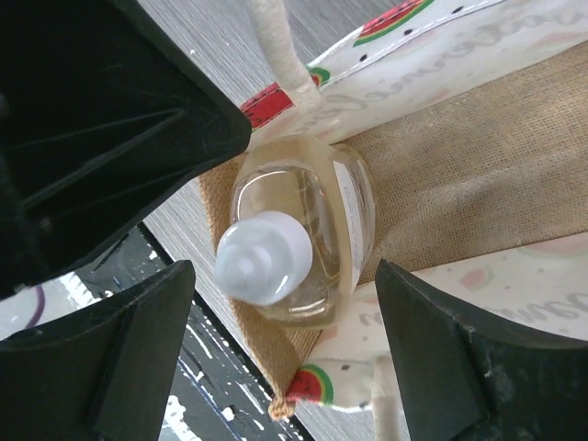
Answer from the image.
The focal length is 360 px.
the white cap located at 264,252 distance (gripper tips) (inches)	1.4
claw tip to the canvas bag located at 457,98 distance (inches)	7.4
